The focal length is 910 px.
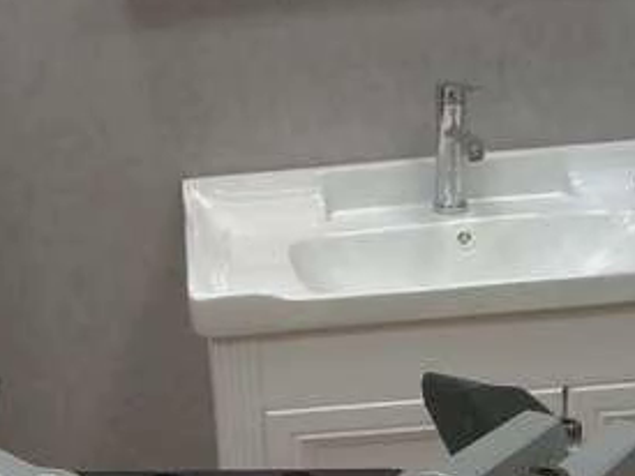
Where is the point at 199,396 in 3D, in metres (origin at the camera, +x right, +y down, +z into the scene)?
(-0.196, 0.261, 1.510)

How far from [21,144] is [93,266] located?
0.225m

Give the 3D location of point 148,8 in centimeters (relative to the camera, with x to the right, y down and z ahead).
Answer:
(-25.1, -34.5, 132.6)

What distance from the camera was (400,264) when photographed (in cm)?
134.9

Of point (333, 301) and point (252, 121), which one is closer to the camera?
point (333, 301)

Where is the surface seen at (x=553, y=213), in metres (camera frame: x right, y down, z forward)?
(0.335, -0.038, 1.392)

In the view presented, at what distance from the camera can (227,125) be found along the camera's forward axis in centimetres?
139.3

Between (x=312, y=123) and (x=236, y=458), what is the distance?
22.64 inches

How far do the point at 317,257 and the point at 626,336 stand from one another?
42.6 cm

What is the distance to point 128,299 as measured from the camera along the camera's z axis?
1.443m

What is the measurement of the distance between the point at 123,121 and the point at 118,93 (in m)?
0.043

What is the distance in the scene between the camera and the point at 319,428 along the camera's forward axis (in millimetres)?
1038

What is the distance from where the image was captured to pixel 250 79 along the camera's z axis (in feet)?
4.525

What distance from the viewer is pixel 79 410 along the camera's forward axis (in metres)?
1.481

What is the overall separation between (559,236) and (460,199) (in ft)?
0.479

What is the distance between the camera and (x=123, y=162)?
54.42 inches

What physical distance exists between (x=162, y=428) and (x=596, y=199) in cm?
76.9

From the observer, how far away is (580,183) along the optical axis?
4.769 ft

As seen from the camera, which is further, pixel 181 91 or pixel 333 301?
pixel 181 91

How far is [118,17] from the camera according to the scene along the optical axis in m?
1.323
